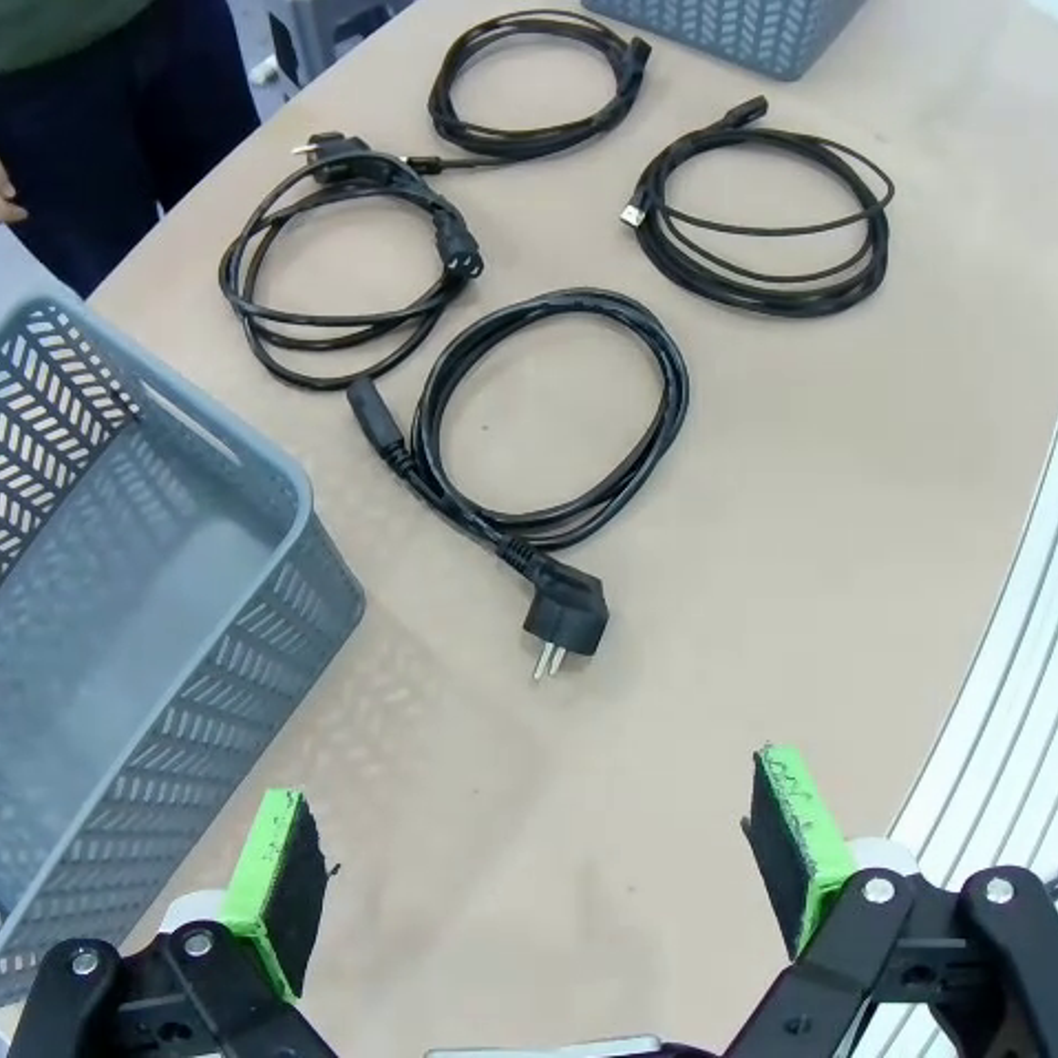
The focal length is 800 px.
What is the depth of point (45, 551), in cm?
41.7
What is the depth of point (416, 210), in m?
0.48
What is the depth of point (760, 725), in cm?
37.0
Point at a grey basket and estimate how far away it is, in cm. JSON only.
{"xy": [96, 593], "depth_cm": 40.6}
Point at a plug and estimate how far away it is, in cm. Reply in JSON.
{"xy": [566, 617], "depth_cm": 35.7}
